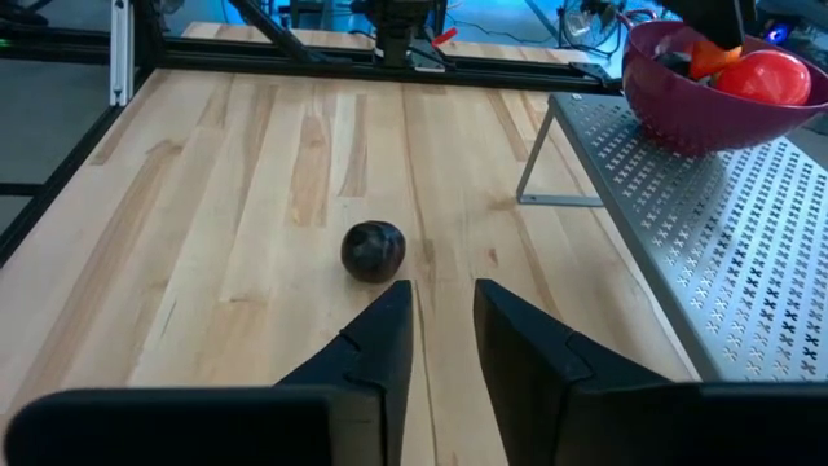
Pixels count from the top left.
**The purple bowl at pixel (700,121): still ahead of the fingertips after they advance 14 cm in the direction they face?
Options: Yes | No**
Yes

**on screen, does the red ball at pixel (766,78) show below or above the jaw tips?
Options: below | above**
above

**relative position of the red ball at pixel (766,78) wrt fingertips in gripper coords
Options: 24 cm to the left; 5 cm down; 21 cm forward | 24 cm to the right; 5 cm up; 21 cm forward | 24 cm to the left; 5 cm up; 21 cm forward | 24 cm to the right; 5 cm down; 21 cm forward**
24 cm to the right; 5 cm up; 21 cm forward

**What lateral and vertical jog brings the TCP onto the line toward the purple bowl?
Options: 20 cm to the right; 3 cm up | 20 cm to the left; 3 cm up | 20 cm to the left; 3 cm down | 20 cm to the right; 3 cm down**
20 cm to the right; 3 cm up

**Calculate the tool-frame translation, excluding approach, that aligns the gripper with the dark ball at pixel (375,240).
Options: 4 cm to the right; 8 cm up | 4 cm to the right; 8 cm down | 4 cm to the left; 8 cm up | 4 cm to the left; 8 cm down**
4 cm to the left; 8 cm down

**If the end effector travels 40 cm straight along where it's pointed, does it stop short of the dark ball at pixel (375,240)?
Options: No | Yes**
No

